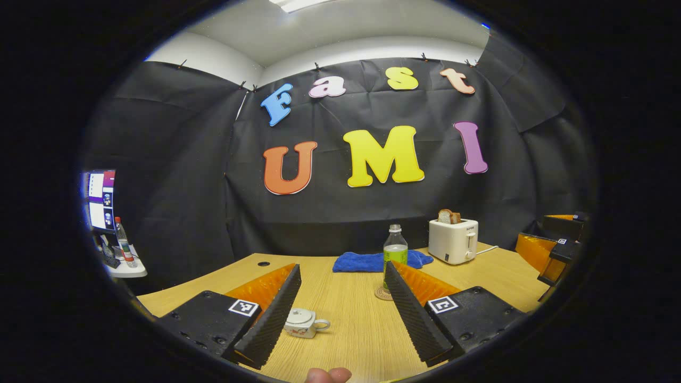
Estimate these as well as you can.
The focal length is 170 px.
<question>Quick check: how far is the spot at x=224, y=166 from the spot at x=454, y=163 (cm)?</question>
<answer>About 127.3 centimetres</answer>
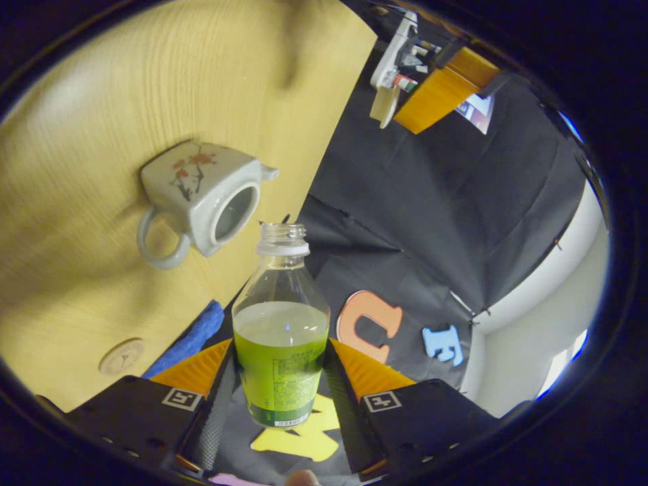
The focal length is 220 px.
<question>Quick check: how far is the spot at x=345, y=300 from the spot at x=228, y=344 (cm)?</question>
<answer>About 69.7 centimetres</answer>
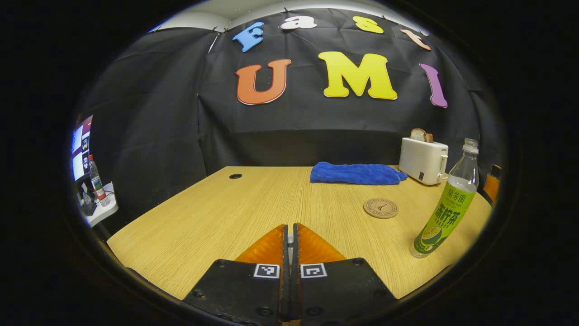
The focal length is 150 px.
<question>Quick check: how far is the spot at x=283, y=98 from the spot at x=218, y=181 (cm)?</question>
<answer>About 51.5 centimetres</answer>
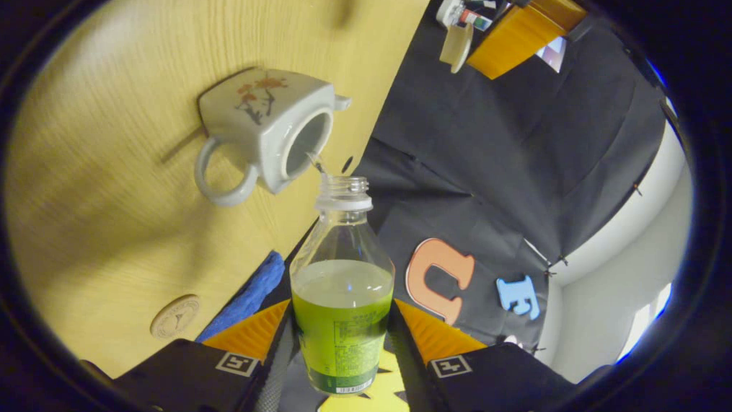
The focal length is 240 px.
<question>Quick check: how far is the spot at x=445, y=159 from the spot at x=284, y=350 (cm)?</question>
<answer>About 100.9 centimetres</answer>
